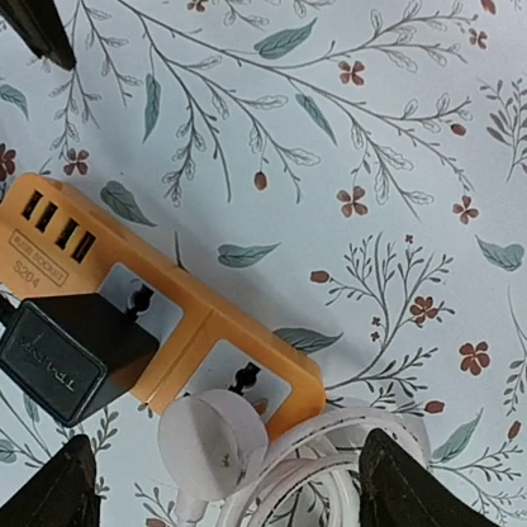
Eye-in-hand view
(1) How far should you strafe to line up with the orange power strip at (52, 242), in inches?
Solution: left by 2.8 inches
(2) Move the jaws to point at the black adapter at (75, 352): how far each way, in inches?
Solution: left by 1.7 inches, up by 0.3 inches
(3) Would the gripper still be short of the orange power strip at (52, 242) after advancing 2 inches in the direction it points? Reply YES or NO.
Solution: YES
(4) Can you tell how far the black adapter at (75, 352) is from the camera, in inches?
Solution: 4.5 inches
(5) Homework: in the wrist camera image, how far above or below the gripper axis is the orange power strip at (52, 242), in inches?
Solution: up by 0.5 inches
